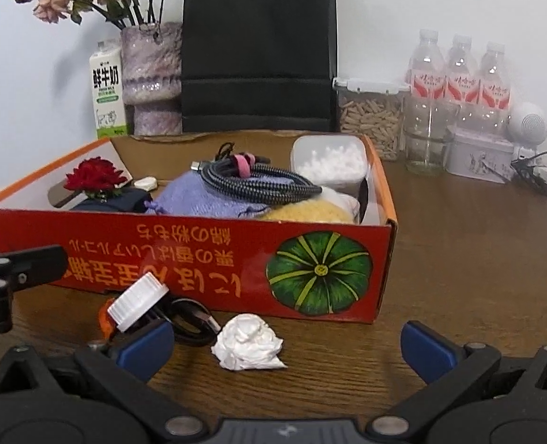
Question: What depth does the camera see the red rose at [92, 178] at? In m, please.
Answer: 0.295

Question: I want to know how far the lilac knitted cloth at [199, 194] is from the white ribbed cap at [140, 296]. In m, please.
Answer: 0.091

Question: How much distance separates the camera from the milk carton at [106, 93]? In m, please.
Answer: 0.619

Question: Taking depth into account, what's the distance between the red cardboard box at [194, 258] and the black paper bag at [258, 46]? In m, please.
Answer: 0.426

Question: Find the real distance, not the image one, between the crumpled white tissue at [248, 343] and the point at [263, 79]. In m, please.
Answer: 0.452

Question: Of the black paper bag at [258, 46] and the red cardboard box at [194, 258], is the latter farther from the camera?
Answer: no

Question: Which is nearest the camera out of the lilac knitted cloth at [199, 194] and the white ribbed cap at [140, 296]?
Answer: white ribbed cap

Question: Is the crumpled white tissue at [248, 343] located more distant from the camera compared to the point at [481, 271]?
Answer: no

